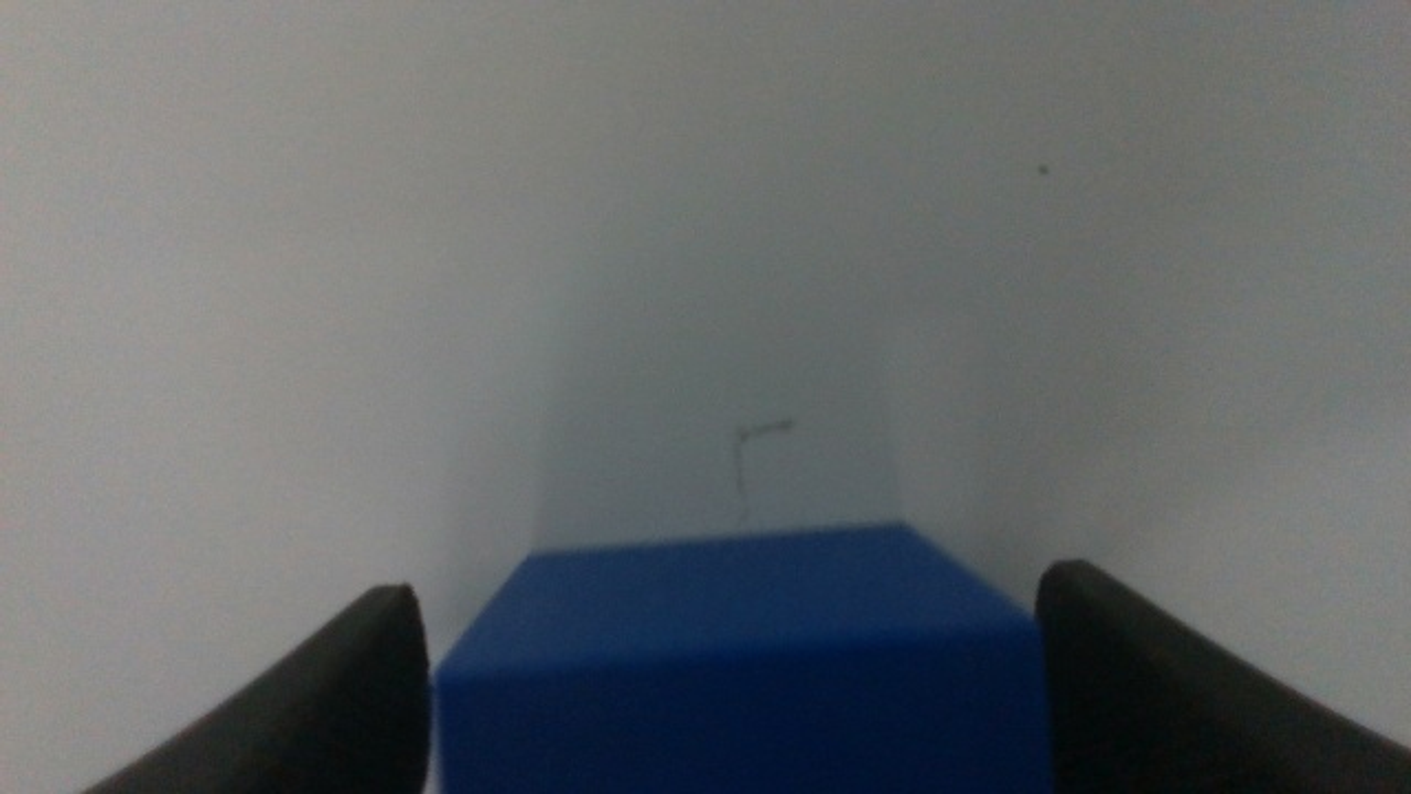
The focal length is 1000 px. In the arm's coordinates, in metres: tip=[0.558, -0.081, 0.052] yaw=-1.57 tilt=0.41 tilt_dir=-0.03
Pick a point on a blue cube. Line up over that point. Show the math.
Blue cube: pixel (739, 660)
Going straight down, the gripper lands at: (747, 641)
Gap right in the picture ≈ -0.001 m
Gap up in the picture ≈ 0.001 m
Picture right, in the arm's axes = (cos(yaw), sin(yaw)) = (cos(-1.57), sin(-1.57)) = (0.001, -1.000)
Picture up, in the arm's axes = (-sin(yaw), cos(yaw)) = (1.000, 0.001)
Move = gap right * picture right + gap up * picture up = -0.001 * (0.001, -1.000) + 0.001 * (1.000, 0.001) = (0.001, 0.001) m
Target = tip + move = (0.558, -0.081) + (0.001, 0.001) = (0.559, -0.080) m
Distance to move = sqrt(0.001^2 + 0.001^2) = 0.001 m
Lined up already (within 0.02 m)? 0.001 < 0.02, so yes
